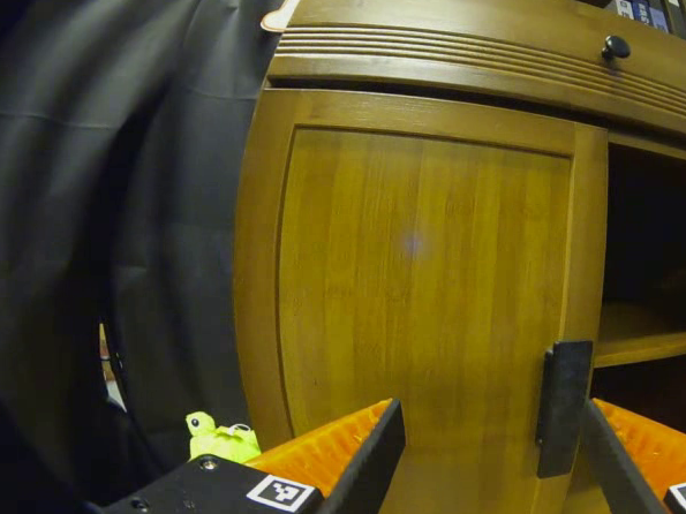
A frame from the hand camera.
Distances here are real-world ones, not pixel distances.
**Question:** Based on this photo, what's the distance between the spot at column 460, row 452 and the spot at column 461, row 38?
**Answer:** 37.4 cm

**Question:** Locate a cabinet and estimate the distance from the camera (centimetres).
**Answer:** column 497, row 198, 23.3 cm

